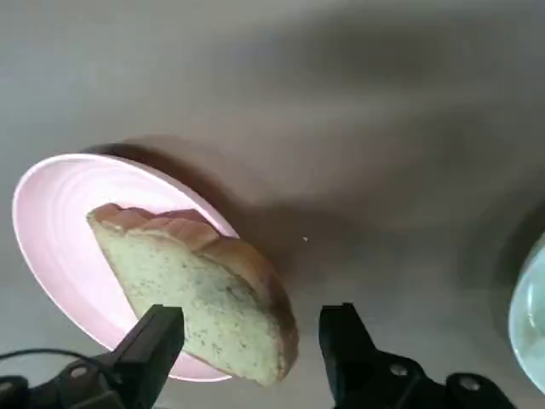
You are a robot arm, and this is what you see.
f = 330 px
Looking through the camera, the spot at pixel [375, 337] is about 22.2 cm away.
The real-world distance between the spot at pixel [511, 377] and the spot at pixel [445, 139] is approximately 16.3 cm.
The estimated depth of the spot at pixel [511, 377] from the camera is 20.4 cm.
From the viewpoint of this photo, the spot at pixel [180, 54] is 16.8 cm away.
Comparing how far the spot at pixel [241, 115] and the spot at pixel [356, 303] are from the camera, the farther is the spot at pixel [356, 303].
